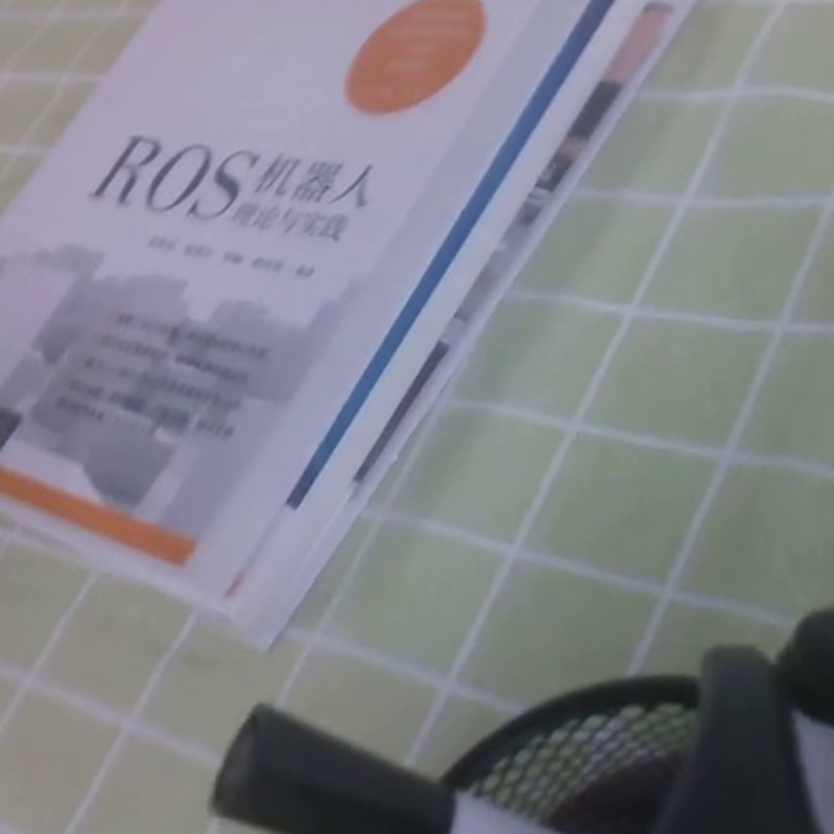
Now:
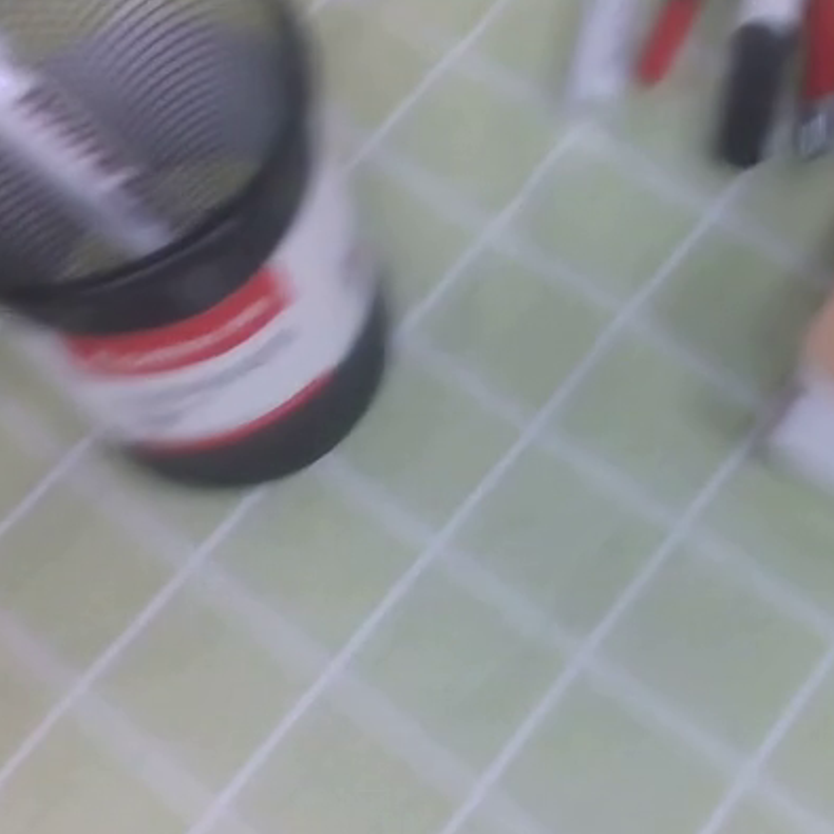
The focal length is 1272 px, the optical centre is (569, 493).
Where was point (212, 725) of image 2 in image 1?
out of view
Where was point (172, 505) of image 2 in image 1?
out of view
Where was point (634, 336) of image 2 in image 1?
out of view
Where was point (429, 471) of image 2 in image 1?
out of view
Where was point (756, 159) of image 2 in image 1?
out of view
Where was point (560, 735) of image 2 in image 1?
out of view
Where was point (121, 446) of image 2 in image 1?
out of view
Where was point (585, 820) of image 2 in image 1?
out of view
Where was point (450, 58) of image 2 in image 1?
out of view
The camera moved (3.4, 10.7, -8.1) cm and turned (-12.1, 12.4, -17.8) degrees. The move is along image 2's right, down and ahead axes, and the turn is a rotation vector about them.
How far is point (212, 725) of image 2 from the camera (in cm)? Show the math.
In image 1: out of view, so can't triangulate
Estimated depth ≈ 30.7 cm
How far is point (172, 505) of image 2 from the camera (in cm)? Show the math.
In image 1: out of view, so can't triangulate
Estimated depth ≈ 33.1 cm
